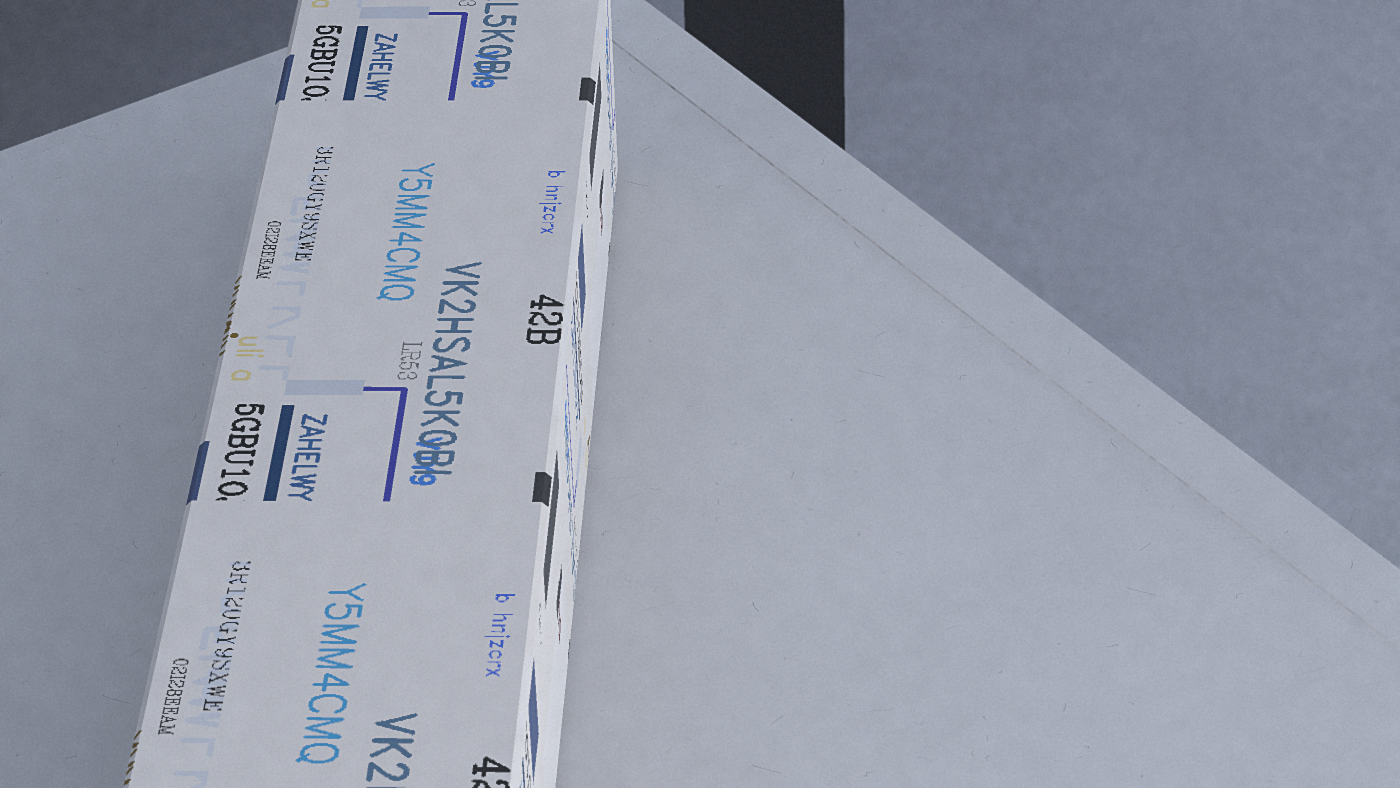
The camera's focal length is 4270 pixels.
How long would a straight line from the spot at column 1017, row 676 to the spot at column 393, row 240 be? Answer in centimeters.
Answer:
10.2 centimetres.
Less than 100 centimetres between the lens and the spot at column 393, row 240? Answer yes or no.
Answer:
Yes.
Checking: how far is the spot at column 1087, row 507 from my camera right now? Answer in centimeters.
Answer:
58.1 centimetres.
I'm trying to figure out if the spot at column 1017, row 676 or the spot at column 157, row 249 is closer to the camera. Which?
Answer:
The spot at column 1017, row 676.
